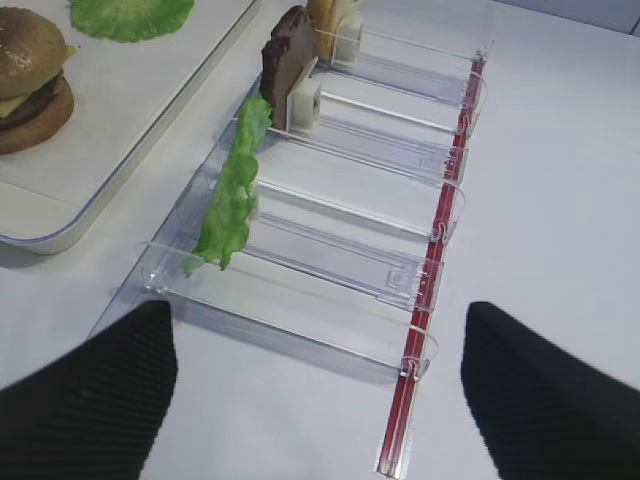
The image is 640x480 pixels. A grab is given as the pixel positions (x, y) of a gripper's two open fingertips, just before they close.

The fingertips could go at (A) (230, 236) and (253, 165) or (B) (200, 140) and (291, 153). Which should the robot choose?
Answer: B

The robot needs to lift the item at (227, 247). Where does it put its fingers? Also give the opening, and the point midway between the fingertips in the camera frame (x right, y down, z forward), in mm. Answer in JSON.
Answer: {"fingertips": [[204, 170], [277, 176]], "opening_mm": 40, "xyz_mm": [-45, -28, 270]}

